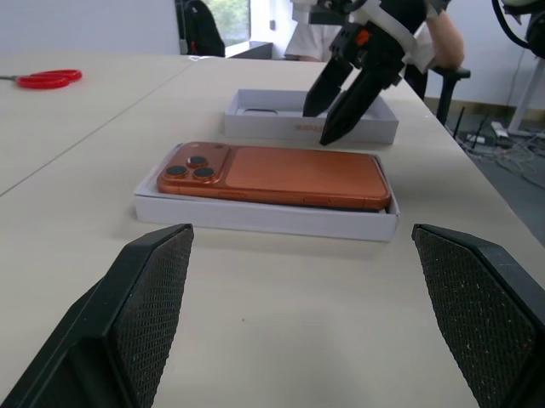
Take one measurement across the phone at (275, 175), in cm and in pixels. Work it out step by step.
Real size ≈ 15.8 cm
Endpoints: (164, 167), (386, 183)
Size in the image = √((386 − 164)² + (183 − 167)²) = 223 px
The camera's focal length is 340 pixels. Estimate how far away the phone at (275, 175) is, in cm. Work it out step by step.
Distance from the camera = focal length × real size ÷ size in the image = 340 × 15.8 ÷ 223 = 24.1 cm
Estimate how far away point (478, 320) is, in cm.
7.0
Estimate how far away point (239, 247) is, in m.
0.215
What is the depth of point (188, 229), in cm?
9.9
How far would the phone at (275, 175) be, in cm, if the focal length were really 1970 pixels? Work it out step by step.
Distance from the camera = focal length × real size ÷ size in the image = 1970 × 15.8 ÷ 223 = 139.6 cm
